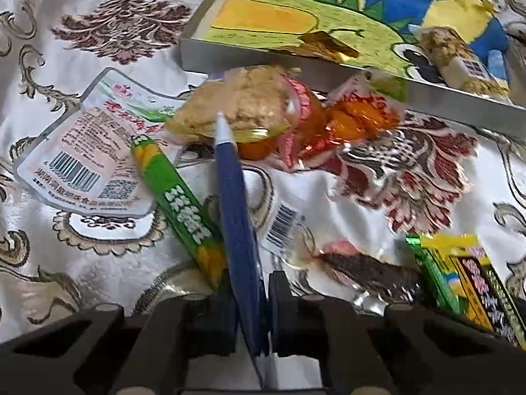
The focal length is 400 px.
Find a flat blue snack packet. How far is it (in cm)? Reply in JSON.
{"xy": [237, 225], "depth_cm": 14.9}
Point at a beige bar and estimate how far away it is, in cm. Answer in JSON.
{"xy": [234, 103], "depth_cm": 26.6}
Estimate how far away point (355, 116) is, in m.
0.289
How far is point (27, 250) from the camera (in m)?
0.185
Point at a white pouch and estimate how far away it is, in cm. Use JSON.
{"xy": [94, 155], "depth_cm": 24.7}
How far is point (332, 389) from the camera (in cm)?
6.2
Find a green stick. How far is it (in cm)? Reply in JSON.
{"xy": [178, 203], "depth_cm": 20.1}
